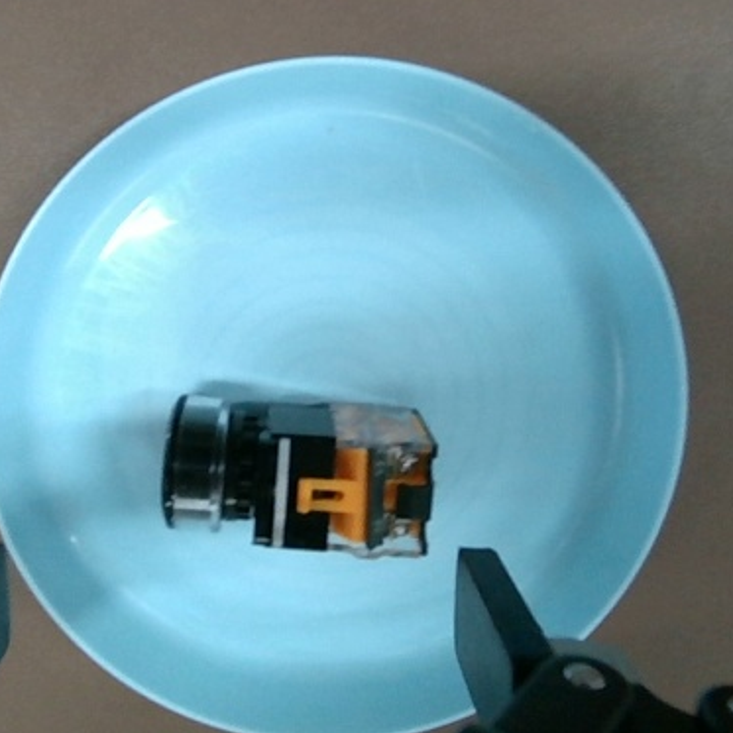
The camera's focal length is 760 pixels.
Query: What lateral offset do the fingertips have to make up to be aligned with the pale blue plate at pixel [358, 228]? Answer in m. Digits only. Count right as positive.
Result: +0.031
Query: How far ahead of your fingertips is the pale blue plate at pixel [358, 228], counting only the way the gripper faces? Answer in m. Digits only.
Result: 0.046
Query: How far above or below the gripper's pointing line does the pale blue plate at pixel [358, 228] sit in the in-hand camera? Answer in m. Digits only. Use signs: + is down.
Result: -0.078
